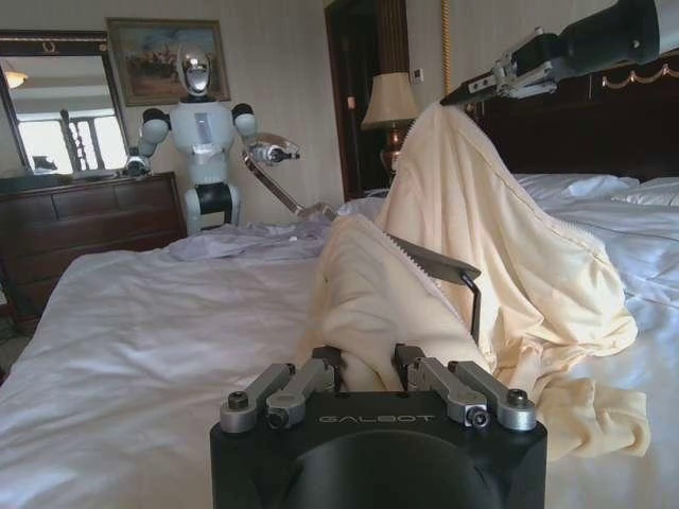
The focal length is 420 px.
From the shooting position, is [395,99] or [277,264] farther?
[395,99]

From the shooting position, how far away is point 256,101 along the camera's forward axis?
3.58m

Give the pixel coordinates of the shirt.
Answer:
(370,306)

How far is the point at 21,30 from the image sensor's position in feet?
9.01

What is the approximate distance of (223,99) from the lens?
346.5 cm

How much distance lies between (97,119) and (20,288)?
1301mm

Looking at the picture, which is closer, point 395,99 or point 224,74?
point 395,99

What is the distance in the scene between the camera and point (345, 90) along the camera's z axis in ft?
12.41

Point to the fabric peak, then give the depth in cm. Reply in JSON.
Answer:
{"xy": [447, 125], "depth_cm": 45.2}

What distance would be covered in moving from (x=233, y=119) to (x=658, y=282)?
1.83 m

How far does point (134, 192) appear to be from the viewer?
2.88m

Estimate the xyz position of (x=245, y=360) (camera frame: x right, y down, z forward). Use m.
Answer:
(-0.153, 0.158, 0.664)

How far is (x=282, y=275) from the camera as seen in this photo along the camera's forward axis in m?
1.08

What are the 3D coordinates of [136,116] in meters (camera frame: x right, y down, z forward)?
(-1.580, -1.112, 3.193)

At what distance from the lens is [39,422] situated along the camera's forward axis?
0.54 m

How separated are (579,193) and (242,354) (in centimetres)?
148.9

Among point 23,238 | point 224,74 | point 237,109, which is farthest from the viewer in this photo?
point 224,74

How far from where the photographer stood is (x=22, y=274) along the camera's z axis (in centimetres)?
264.4

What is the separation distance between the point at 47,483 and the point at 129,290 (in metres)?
0.74
